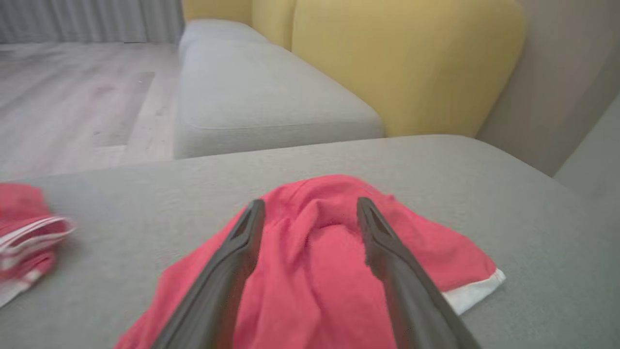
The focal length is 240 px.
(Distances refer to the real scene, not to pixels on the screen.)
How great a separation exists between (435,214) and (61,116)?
1748 millimetres

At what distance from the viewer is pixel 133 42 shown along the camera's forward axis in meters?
2.800

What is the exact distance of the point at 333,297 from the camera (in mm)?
153

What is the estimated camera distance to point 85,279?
0.185 meters

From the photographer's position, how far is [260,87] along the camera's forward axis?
26.88 inches

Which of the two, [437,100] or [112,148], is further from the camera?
[112,148]

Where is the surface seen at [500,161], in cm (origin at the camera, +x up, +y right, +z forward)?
(4.8, 38.7, 47.0)

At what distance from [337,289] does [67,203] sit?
304 mm

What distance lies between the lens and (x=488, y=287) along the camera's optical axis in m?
0.217

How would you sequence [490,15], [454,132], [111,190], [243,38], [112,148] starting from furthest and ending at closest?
[243,38], [112,148], [454,132], [490,15], [111,190]

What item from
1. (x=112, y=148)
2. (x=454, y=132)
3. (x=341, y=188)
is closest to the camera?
(x=341, y=188)

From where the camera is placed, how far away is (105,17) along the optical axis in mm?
2578

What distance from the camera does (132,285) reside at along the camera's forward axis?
0.612 ft

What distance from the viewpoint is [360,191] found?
225 millimetres

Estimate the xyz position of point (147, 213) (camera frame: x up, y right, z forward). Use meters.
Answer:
(-0.031, -0.172, 0.248)

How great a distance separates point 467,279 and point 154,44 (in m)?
3.696

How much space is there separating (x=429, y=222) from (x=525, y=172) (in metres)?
0.345

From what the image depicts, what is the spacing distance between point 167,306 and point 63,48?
359.4cm

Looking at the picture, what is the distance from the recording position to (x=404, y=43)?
2.146ft

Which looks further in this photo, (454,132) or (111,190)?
(454,132)

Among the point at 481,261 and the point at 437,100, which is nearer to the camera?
the point at 481,261

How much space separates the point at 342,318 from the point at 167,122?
1.403 meters

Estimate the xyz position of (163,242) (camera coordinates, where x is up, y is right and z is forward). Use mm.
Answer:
(-55, -138, 221)
